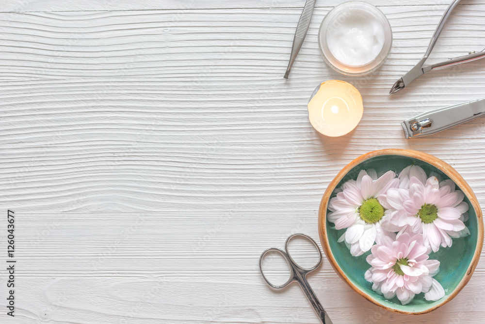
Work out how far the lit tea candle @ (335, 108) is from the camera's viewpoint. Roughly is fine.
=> About 13 inches
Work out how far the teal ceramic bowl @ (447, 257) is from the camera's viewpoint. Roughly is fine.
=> About 12 inches
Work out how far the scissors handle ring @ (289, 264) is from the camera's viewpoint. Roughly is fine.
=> About 13 inches
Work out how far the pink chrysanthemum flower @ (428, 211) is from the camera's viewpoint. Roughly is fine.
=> About 12 inches
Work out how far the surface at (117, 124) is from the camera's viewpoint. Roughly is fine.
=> About 13 inches
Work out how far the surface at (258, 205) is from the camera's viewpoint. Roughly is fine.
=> About 13 inches
